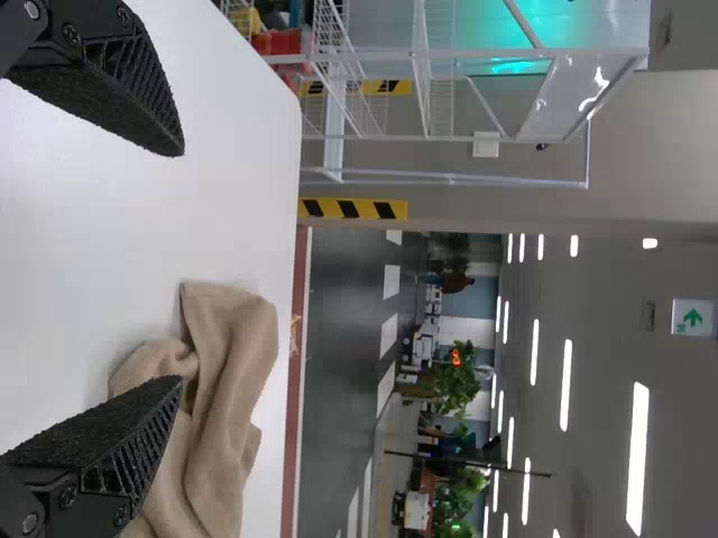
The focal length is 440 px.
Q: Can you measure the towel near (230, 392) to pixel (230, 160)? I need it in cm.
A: 24.2 cm
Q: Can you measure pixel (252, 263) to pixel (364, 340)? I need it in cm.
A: 504.1 cm
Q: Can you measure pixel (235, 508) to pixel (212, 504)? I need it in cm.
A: 3.0 cm
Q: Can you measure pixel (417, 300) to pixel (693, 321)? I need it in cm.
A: 846.1 cm
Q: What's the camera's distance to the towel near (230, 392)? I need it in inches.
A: 15.5 in
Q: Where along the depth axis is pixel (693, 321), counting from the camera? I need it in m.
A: 2.729 m
